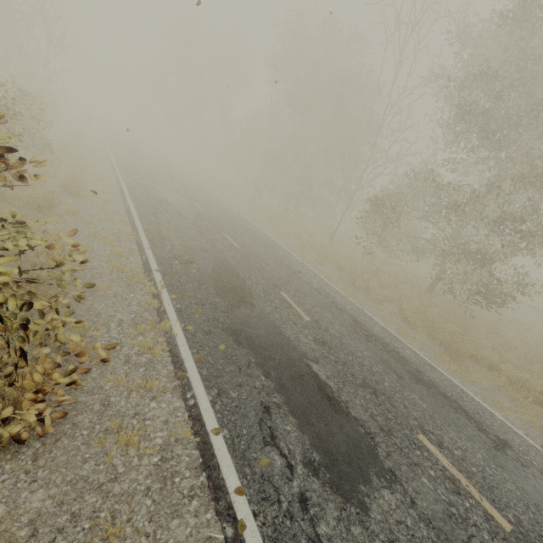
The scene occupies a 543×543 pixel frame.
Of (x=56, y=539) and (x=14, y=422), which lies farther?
(x=14, y=422)

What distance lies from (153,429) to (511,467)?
21.5 feet

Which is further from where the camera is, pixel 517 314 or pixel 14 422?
pixel 517 314

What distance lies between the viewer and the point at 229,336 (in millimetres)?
5762

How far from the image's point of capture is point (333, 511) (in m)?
3.36

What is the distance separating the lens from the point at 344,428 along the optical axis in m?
4.54

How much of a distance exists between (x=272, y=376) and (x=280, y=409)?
28.0 inches

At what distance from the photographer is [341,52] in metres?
25.8

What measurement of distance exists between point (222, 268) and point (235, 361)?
4107 mm

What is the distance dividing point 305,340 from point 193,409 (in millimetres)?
3235

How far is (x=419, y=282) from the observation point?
19.0 meters

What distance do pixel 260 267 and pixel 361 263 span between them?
31.1 ft

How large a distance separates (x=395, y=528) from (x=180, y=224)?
10.9 m

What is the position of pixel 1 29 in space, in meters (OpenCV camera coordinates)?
(-19.52, -17.50, 19.61)

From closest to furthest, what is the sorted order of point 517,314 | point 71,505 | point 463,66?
point 71,505 < point 463,66 < point 517,314

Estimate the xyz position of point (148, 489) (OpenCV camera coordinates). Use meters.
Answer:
(-1.39, 2.47, 3.06)

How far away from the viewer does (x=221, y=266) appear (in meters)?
8.82

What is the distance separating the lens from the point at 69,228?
803 centimetres

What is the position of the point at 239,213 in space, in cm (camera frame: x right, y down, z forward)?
(-216, -395, 1845)

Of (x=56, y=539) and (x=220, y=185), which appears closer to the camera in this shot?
(x=56, y=539)

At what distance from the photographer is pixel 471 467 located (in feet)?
15.7

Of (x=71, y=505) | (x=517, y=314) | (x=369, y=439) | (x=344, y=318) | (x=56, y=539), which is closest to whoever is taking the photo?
(x=56, y=539)

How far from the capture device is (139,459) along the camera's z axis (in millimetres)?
3305
